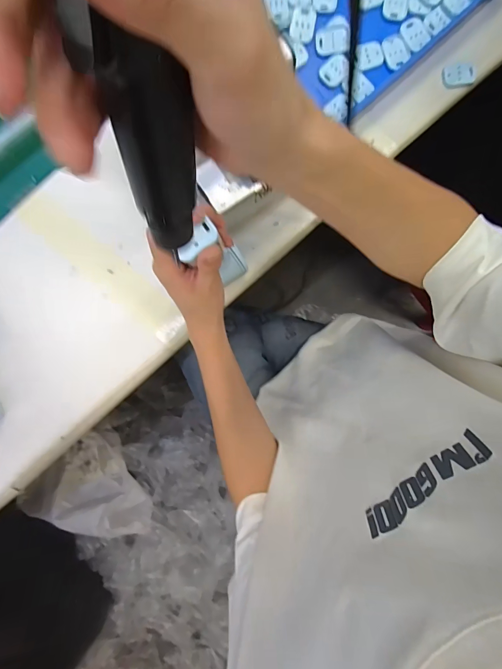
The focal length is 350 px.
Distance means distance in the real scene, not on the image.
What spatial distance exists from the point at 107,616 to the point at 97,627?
45 millimetres

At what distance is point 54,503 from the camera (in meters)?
1.032

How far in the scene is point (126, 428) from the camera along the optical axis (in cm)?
114.6

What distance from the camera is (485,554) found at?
0.192 meters

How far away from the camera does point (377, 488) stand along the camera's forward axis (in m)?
0.302

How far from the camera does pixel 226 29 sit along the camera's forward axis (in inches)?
3.50

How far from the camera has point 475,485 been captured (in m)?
0.228

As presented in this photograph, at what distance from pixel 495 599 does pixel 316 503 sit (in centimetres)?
17.4

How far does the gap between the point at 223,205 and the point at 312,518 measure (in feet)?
1.017

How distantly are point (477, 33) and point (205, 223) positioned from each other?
433mm

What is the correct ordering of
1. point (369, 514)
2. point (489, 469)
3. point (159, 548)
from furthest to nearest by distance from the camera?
point (159, 548), point (369, 514), point (489, 469)

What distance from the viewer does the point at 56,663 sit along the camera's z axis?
876 millimetres

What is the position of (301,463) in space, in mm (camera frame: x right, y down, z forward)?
(57, 146, 400)

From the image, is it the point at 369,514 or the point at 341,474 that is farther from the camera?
the point at 341,474

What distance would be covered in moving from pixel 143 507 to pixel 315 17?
4.075ft

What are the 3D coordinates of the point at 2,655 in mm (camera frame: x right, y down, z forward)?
(-515, 664, 745)

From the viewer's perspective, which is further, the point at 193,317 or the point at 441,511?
the point at 193,317

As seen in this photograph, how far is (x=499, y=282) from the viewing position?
0.250 m

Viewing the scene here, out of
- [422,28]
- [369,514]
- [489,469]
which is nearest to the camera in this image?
[489,469]

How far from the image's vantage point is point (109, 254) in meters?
0.425

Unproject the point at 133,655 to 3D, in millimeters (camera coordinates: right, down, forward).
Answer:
(-360, 984, 1107)

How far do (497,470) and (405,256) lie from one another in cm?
16.2

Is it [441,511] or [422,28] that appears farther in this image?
[422,28]
